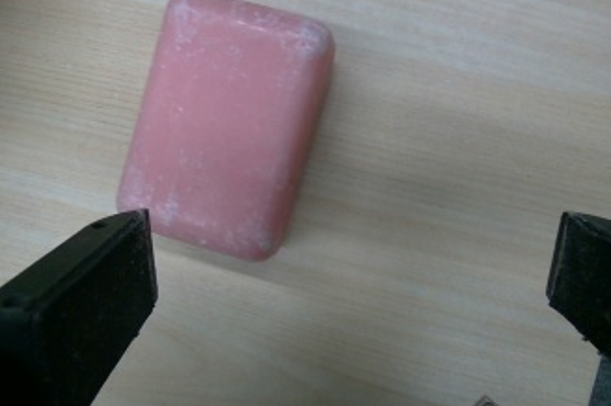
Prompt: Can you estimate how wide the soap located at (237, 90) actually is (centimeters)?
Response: 5.3 cm.

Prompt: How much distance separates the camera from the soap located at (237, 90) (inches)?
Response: 4.7 in.

